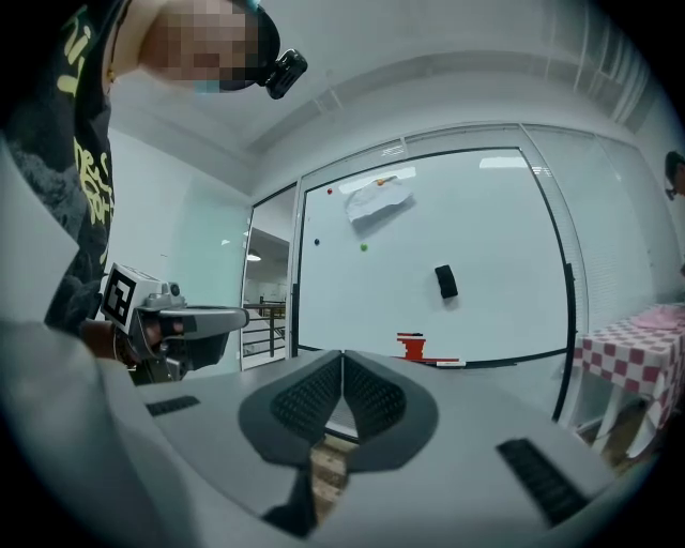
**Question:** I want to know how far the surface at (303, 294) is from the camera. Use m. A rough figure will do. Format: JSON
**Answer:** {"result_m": 0.8}

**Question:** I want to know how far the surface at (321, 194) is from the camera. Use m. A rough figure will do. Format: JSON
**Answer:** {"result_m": 0.9}

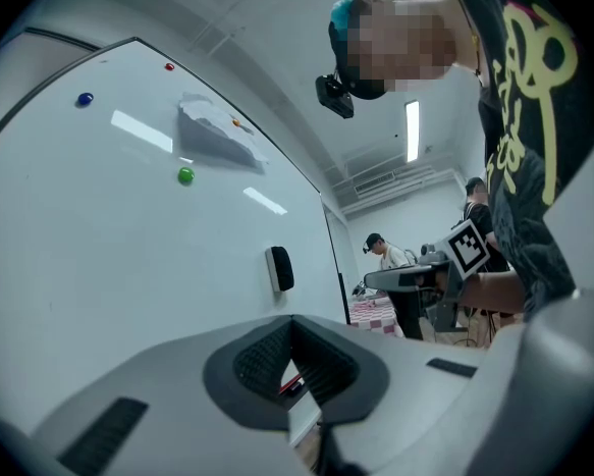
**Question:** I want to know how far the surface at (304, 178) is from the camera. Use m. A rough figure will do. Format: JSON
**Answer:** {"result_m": 0.9}

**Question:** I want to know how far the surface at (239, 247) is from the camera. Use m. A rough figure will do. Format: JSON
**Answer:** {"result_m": 0.3}

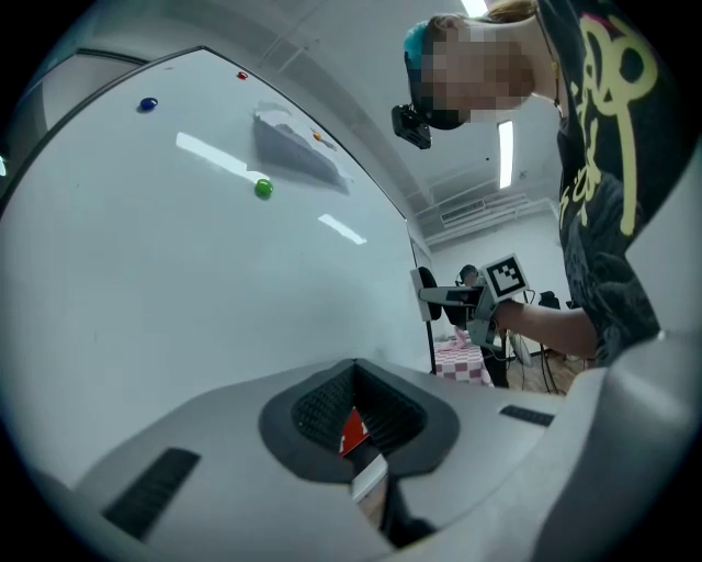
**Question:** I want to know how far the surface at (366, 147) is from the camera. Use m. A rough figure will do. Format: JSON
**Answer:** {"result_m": 2.0}

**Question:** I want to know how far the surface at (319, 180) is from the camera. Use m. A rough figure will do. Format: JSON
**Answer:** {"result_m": 0.4}

